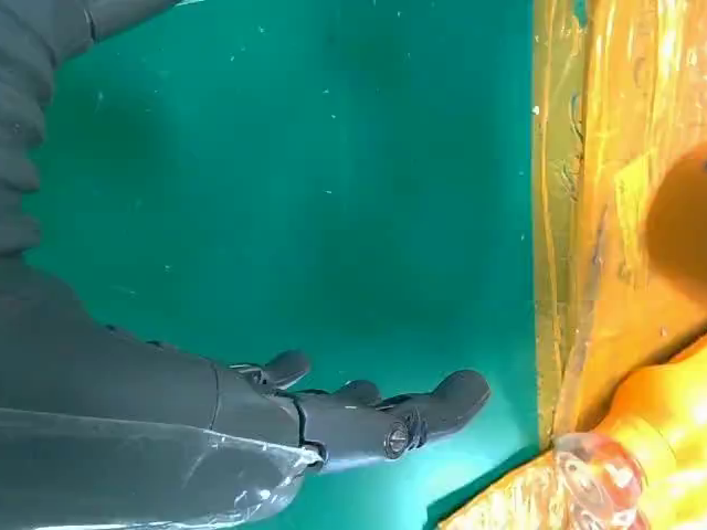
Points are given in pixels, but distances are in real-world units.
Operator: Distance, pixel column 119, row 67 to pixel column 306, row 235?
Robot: roughly 9.0 cm
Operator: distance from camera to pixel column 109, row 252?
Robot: roughly 17.6 cm
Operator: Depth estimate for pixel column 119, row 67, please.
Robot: roughly 15.4 cm
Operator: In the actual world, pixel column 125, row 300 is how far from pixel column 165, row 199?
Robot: roughly 4.3 cm
